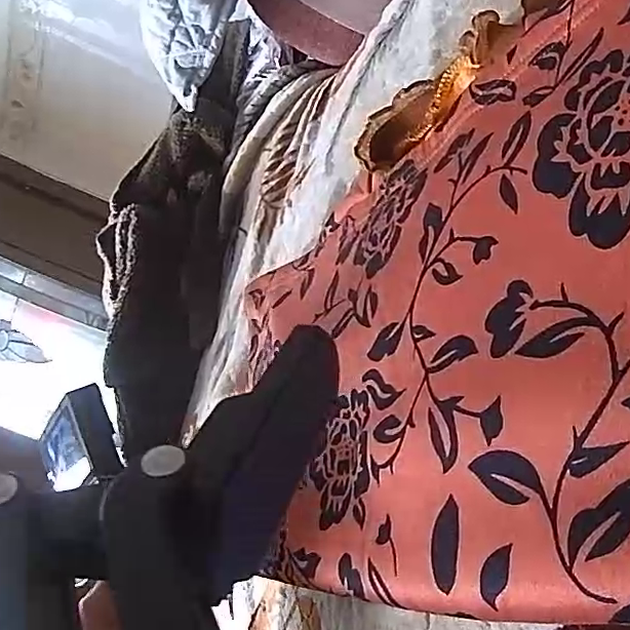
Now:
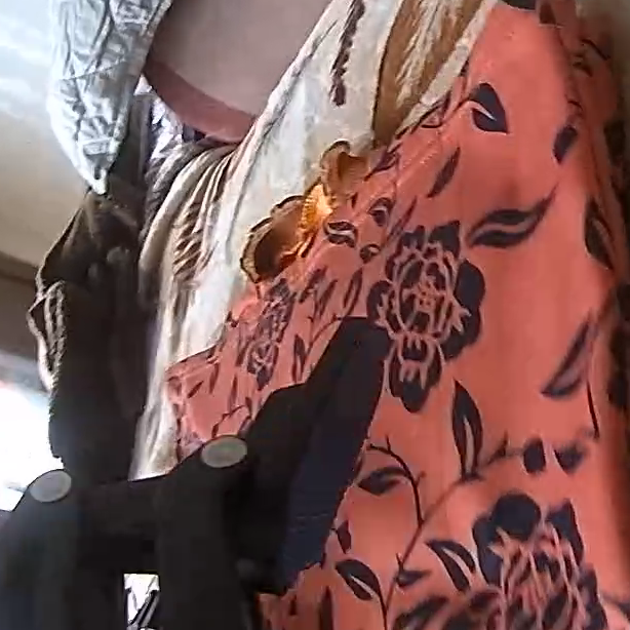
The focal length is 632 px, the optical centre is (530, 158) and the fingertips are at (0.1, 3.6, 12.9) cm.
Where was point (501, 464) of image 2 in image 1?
out of view
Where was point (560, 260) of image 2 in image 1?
out of view
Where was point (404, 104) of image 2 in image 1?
out of view
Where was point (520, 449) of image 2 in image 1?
out of view
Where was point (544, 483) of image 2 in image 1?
out of view
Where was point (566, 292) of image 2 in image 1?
out of view
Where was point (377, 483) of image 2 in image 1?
[545, 345]
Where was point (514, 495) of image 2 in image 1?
out of view
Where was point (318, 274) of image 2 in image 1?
[462, 139]
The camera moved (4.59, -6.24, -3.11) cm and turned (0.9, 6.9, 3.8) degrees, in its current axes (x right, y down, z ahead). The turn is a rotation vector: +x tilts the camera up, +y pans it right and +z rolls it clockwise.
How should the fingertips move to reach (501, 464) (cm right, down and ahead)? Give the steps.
Same point in image 1: out of view, so can't triangulate
Estimated depth ≈ 17.4 cm
Right of the camera ≈ -0.9 cm
Down from the camera ≈ 9.2 cm
Offset = (right, down, depth) - fingertips = (-0.9, 9.2, 17.4) - (0.1, 3.6, 12.9) = (-1.0, 5.6, 4.5) cm
Is that point where the fingertips would close? no
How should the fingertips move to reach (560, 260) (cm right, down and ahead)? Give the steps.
Same point in image 1: out of view, so can't triangulate
Estimated depth ≈ 18.3 cm
Right of the camera = (x - centre x) × depth / focal length = (560 - 530) × 18.3 / 632 = 0.9 cm
Down from the camera = (y - centre y) × depth / focal length = (260 - 158) × 18.3 / 632 = 3.0 cm
Offset = (right, down, depth) - fingertips = (0.9, 3.0, 18.3) - (0.1, 3.6, 12.9) = (0.8, -0.6, 5.4) cm
Is that point where the fingertips would close? no
